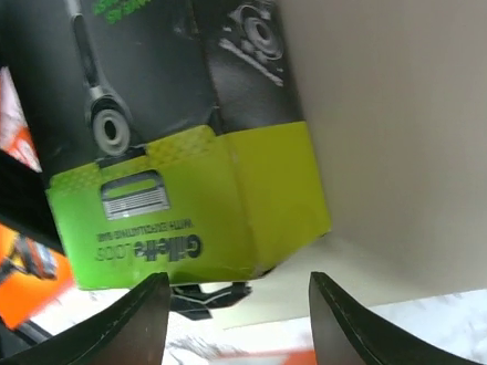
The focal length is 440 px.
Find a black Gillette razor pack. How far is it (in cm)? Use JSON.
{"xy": [176, 181], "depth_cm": 13.6}
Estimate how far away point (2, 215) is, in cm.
18.2
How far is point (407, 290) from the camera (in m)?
0.193
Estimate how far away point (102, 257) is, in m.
0.165
